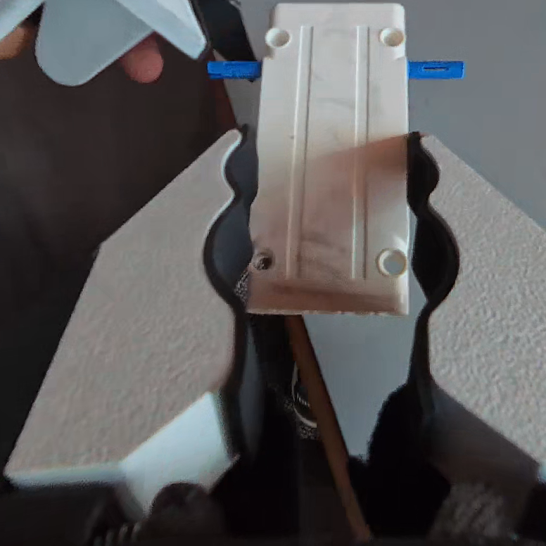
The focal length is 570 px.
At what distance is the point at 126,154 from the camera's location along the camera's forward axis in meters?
0.348

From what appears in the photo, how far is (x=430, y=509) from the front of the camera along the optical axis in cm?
15.1

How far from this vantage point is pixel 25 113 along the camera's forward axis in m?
0.346

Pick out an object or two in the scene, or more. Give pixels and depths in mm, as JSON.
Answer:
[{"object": "white ribbed lego panel", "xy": [331, 156], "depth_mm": 143}]

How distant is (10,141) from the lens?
0.341 metres

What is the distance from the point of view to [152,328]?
3.33 inches

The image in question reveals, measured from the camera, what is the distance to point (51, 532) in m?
0.064

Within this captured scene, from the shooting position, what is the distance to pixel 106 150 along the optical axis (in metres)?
0.347
